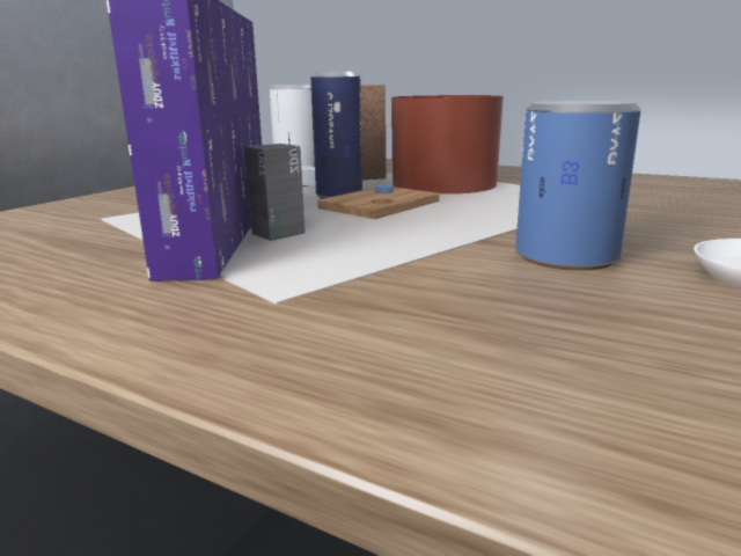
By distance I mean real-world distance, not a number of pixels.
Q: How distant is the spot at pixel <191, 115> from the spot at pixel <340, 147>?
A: 273mm.
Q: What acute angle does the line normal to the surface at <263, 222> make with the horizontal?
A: 0 deg.
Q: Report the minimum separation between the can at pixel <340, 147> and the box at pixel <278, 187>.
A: 121mm.
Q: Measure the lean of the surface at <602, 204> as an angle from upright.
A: 0 deg.
